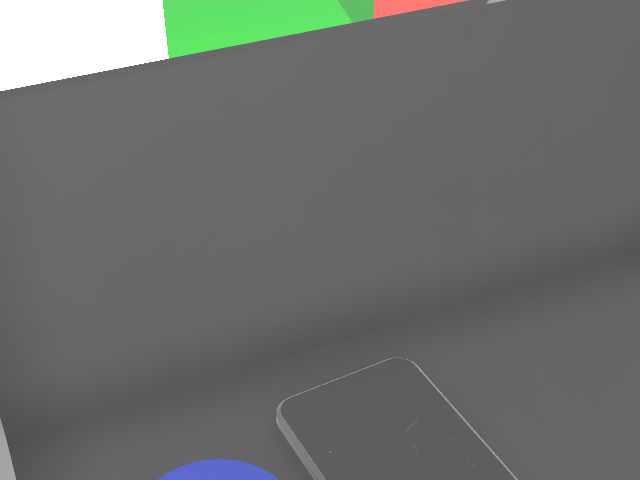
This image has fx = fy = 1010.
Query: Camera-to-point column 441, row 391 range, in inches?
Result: 18.8
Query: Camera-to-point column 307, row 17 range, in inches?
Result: 107.3
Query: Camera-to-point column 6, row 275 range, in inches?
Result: 16.0
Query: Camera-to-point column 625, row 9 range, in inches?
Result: 18.1
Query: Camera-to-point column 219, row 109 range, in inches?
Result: 15.8
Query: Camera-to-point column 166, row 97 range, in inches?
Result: 15.4
